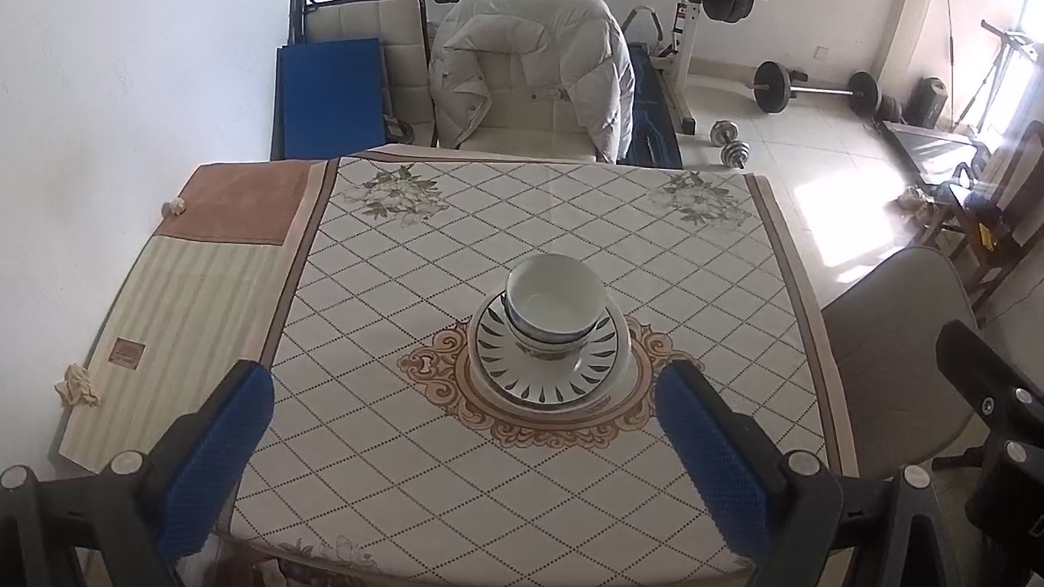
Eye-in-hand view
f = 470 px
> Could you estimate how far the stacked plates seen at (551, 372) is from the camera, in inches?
22.1 in
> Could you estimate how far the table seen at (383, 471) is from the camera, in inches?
20.1 in
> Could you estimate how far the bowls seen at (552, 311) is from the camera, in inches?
20.4 in
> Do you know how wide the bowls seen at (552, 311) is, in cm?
11.7 cm
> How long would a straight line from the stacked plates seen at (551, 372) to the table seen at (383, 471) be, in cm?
24.3 cm
